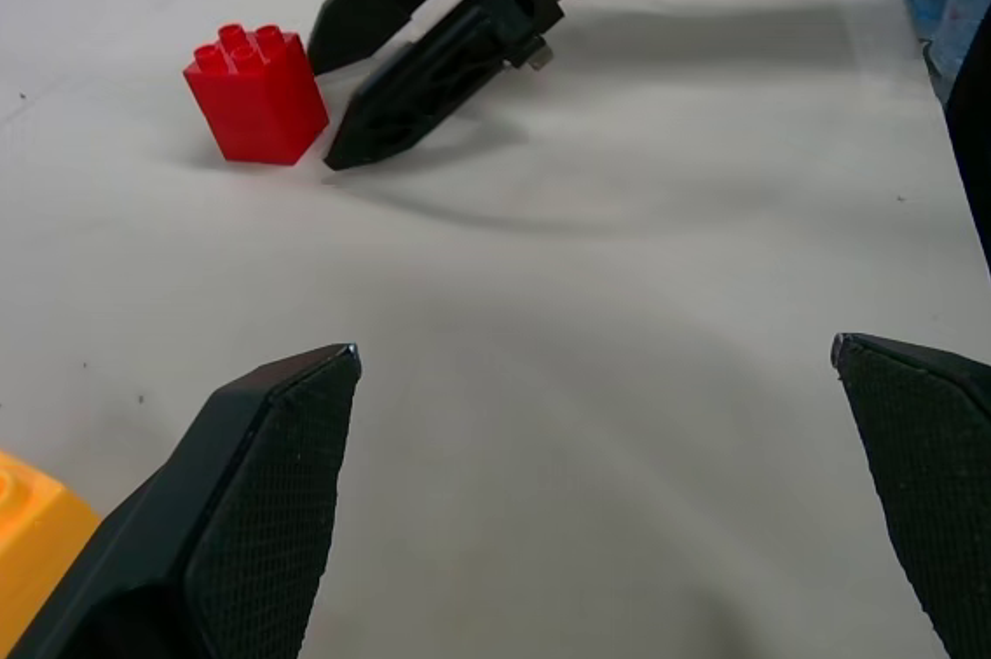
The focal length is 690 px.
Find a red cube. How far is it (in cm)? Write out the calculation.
Location: (253, 93)
Edges: (225, 25), (294, 162)
Apparent size = √((294 − 225)² + (162 − 25)²) = 153 px
Actual size ≈ 5.6 cm
Depth = focal length × actual size / apparent size = 690 × 5.6 / 153 = 25.3 cm
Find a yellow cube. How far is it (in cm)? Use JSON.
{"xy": [14, 551], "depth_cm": 12.3}
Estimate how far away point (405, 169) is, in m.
0.253
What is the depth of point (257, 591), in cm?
6.7
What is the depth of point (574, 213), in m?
0.227
